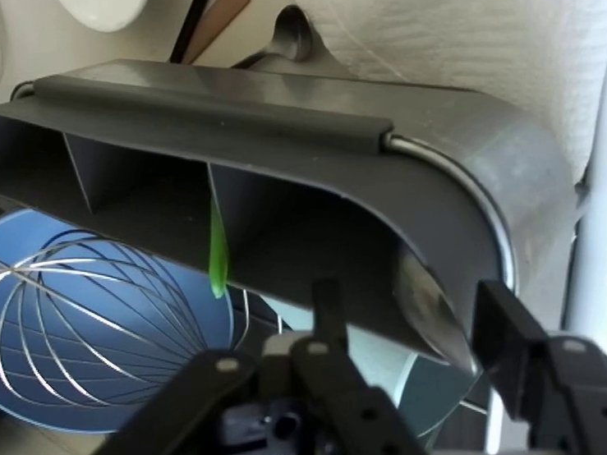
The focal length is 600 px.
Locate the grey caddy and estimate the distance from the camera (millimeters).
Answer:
(297, 153), 208 millimeters

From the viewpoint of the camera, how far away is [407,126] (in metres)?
0.21

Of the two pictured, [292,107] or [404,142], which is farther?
[292,107]

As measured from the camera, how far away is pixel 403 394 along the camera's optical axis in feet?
0.76

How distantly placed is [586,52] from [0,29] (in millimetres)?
504

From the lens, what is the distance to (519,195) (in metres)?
0.20

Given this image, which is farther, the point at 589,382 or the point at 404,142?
the point at 404,142

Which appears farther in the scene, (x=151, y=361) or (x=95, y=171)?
(x=151, y=361)

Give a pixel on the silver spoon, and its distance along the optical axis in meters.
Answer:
(428,305), 0.186 meters

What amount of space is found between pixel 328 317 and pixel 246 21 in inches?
11.08

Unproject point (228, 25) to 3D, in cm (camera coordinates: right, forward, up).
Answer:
(-4.7, 38.7, 12.8)

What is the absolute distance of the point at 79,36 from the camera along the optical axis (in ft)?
1.58

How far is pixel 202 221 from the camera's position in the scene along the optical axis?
0.897ft

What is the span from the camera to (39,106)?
0.30 meters

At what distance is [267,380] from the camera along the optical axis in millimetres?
121

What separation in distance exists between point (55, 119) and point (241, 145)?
0.11 m

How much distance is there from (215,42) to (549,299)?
26.7 centimetres

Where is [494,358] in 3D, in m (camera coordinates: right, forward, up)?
(0.048, 0.152, -0.033)

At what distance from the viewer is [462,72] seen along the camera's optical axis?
29.1 cm

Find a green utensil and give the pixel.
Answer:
(218, 256)
